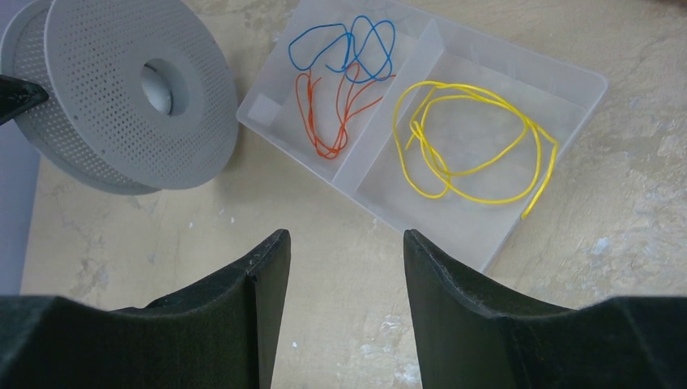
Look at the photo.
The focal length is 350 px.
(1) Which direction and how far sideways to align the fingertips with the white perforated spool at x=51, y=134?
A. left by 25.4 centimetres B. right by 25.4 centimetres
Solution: A
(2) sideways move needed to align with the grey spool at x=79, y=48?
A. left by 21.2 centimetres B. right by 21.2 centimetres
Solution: A
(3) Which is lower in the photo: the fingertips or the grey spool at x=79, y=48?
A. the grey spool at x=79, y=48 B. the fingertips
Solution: B
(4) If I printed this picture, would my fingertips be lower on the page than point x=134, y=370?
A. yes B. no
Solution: B
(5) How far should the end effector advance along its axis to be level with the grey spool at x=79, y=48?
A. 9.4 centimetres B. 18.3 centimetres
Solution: B
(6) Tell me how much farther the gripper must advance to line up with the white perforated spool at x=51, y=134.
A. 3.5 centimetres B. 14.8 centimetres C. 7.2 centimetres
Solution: B
